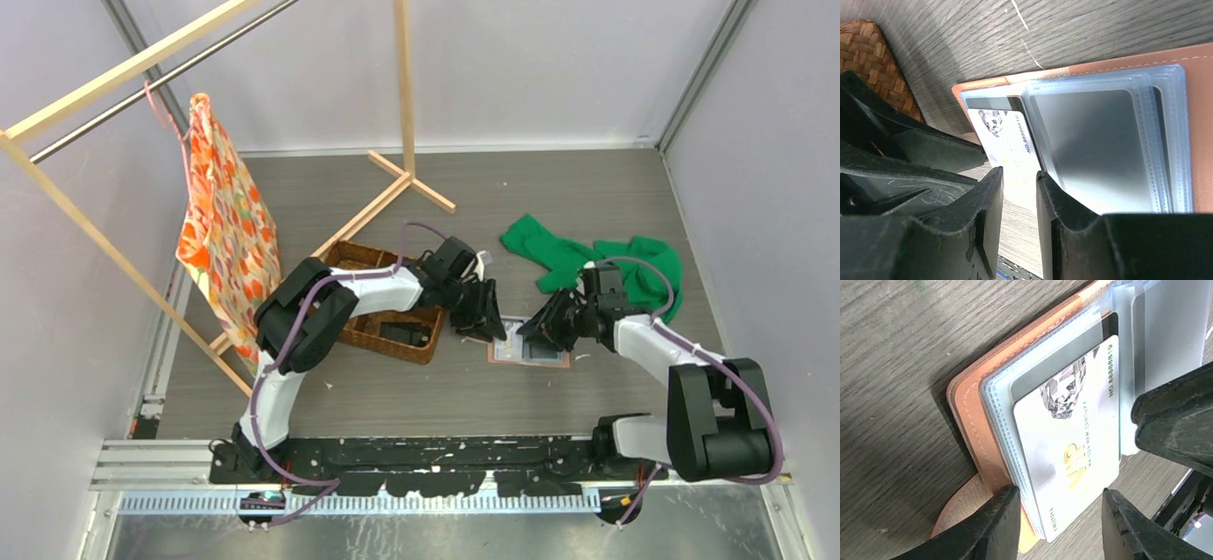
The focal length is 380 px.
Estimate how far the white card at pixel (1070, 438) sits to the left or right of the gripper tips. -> Probably 5mm to the right.
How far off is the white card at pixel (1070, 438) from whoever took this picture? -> It's roughly 152mm from the lens.
